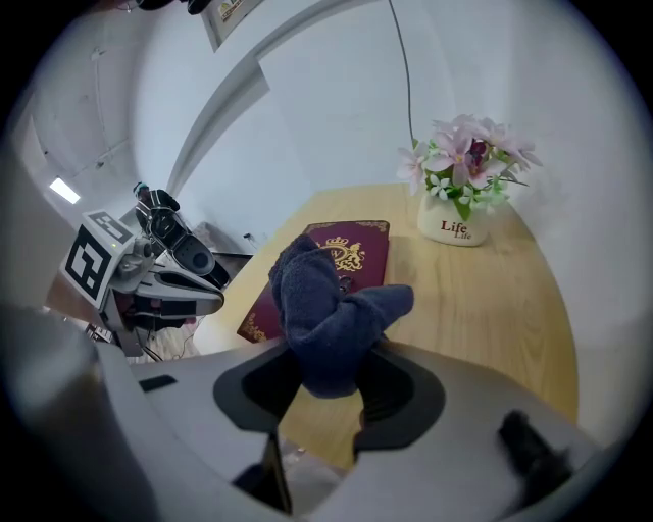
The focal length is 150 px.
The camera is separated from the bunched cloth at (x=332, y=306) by 4 inches.
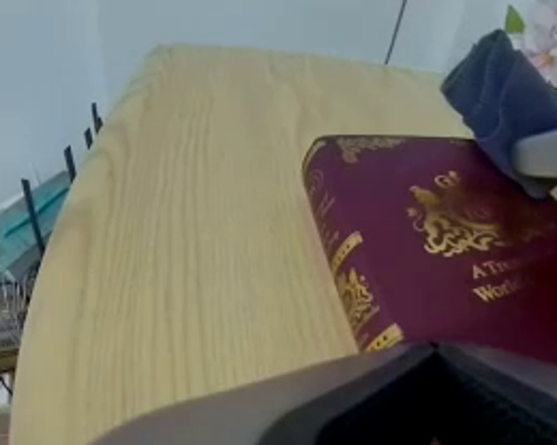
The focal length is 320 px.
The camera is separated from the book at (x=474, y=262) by 5 inches.
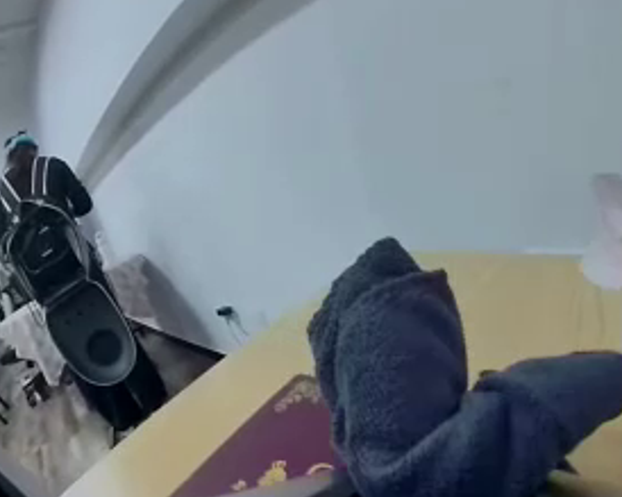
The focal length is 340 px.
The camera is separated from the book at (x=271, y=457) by 6 inches.
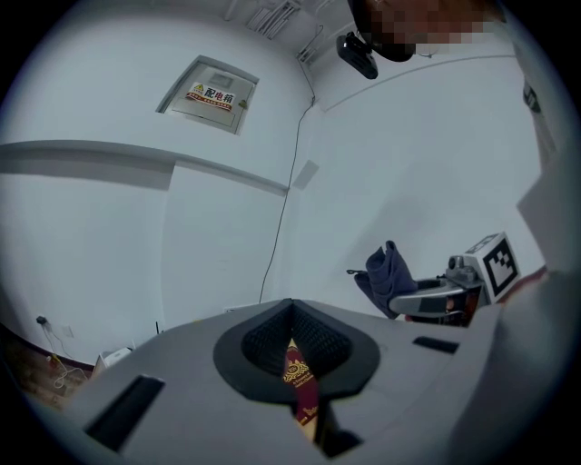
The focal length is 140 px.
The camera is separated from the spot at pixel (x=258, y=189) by 31 inches.
